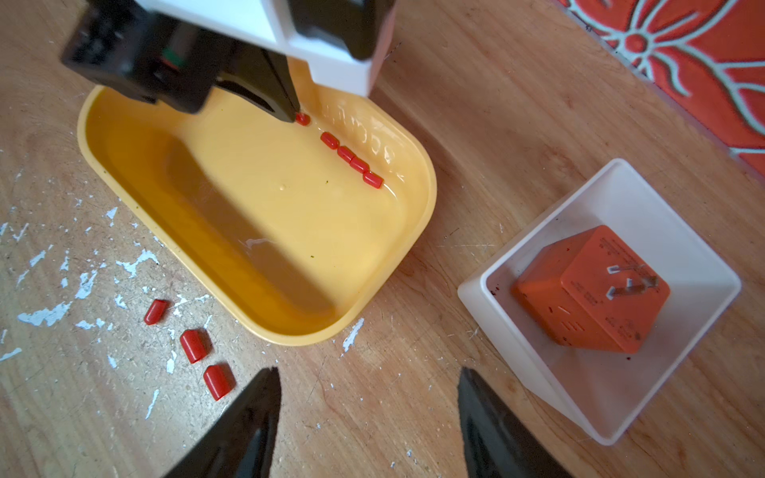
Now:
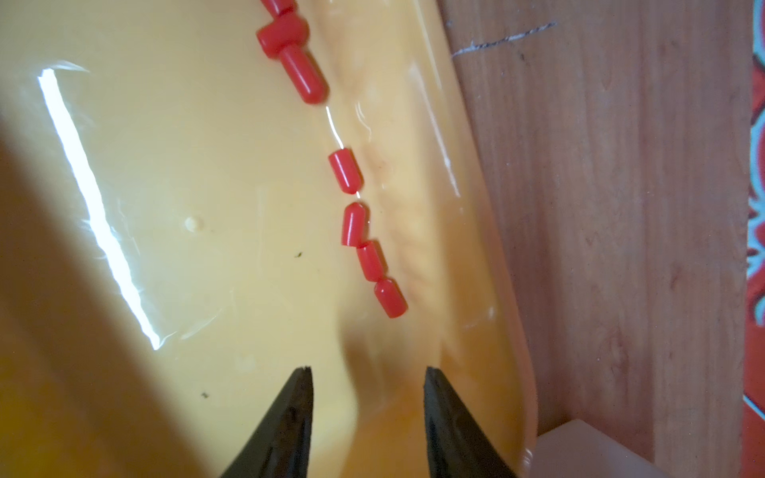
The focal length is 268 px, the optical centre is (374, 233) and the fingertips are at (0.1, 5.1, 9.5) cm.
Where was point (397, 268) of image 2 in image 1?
[373, 167]
